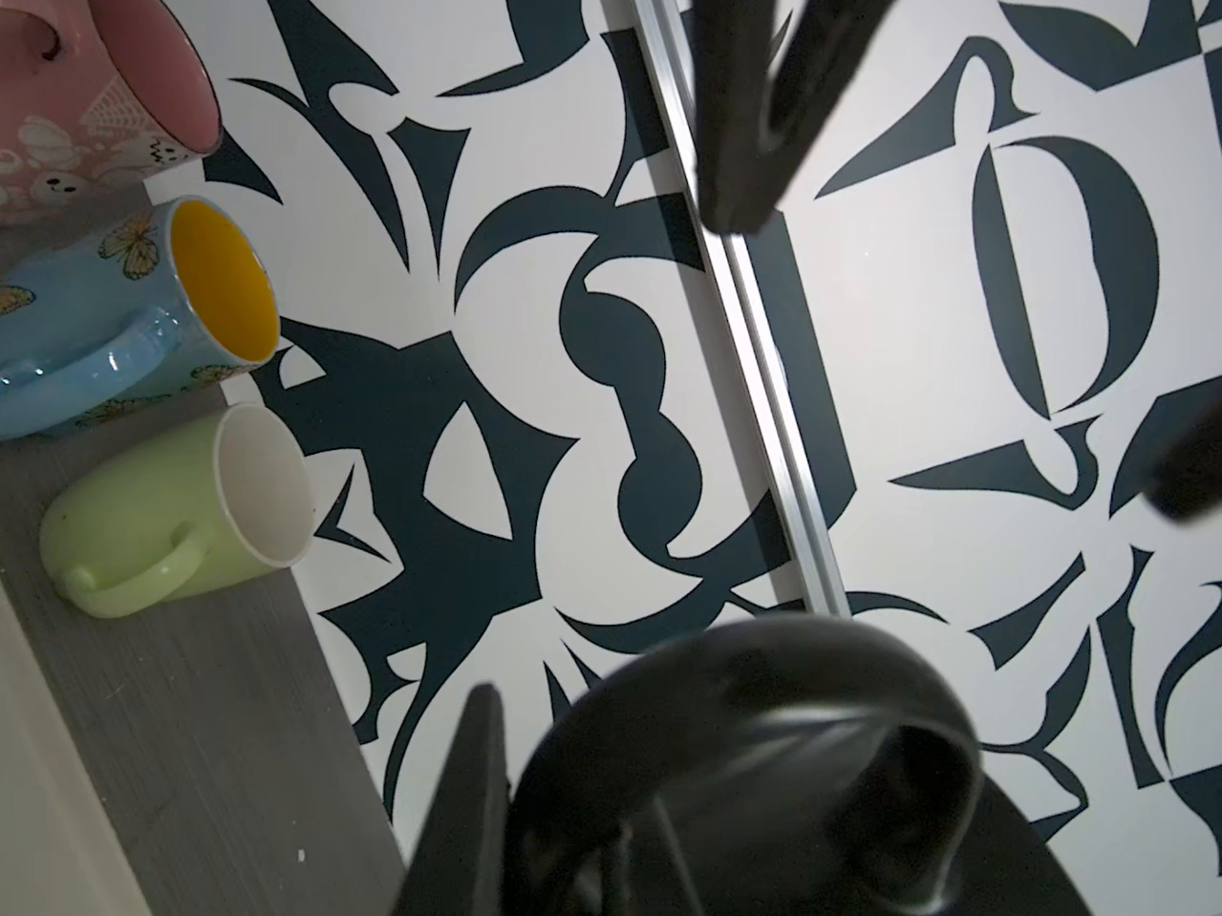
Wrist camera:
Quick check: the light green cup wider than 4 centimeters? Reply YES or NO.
YES.

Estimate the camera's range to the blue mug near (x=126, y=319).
I'd say 28.5 centimeters.

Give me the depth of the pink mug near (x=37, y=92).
I'd say 28.4 centimeters.

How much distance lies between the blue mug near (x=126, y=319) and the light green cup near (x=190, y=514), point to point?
Around 8.6 centimeters.

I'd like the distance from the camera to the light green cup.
It's roughly 29.1 centimeters from the lens.

